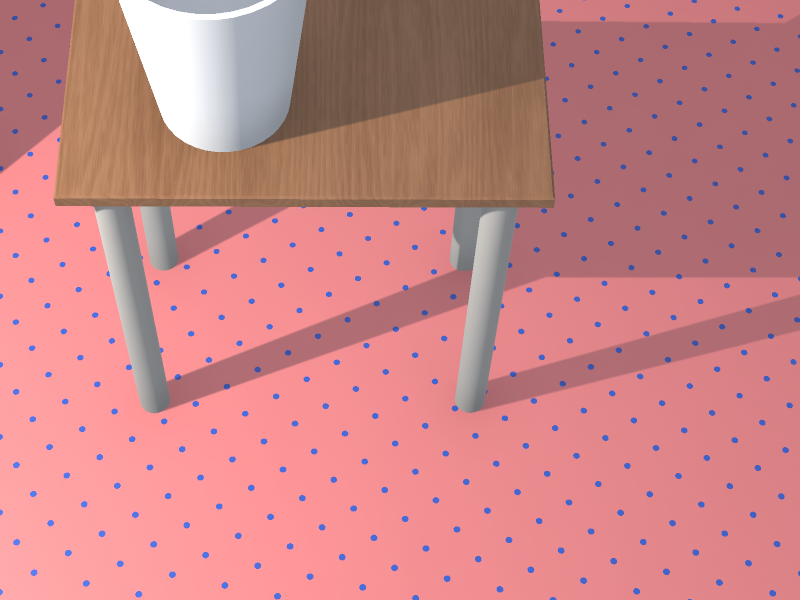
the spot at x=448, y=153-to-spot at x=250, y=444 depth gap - 6.4 inches
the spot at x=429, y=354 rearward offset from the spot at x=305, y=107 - 7.3 inches
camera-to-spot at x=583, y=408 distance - 35.0 inches
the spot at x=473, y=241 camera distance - 35.6 inches
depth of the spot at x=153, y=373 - 33.1 inches
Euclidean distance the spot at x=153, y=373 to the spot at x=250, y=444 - 2.7 inches
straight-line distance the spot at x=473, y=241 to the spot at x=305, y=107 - 8.3 inches
